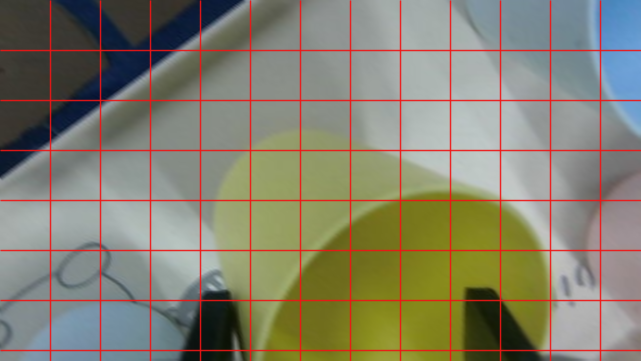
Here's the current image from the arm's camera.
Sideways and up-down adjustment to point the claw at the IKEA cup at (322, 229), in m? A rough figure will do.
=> left 0.01 metres and up 0.03 metres
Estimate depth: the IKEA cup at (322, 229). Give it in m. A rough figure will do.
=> 0.14 metres
